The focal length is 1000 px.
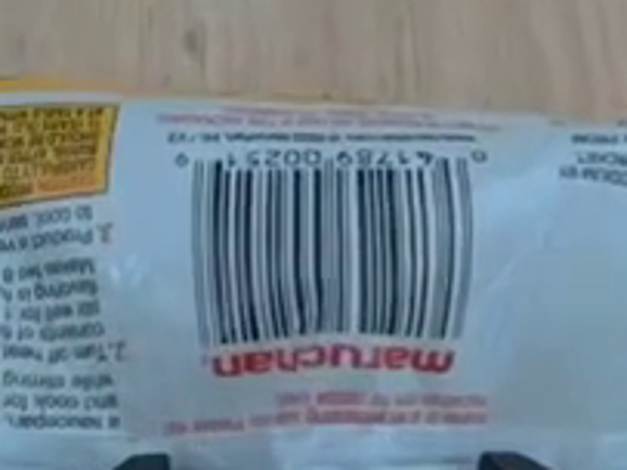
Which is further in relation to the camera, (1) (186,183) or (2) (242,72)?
(2) (242,72)

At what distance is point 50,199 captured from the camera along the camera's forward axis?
111 millimetres

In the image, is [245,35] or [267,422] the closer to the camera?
[267,422]

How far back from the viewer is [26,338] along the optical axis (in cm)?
10.7

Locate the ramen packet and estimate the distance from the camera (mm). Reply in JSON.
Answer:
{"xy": [319, 412], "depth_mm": 105}

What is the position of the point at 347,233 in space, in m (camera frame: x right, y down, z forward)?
(0.003, 0.000, 0.110)

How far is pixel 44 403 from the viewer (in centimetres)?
10.5

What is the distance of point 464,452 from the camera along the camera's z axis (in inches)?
4.22

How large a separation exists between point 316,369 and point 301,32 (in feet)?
0.248

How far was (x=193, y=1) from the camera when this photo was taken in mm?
163

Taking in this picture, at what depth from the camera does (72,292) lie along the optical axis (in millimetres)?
107

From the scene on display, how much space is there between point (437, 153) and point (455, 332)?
0.81 inches

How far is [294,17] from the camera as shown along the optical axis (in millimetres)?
167

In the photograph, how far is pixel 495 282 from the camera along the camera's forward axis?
4.38 inches

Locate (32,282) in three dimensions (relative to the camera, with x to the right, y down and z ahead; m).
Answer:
(-0.031, 0.005, 0.108)

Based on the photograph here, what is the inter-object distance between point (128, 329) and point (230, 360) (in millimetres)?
11
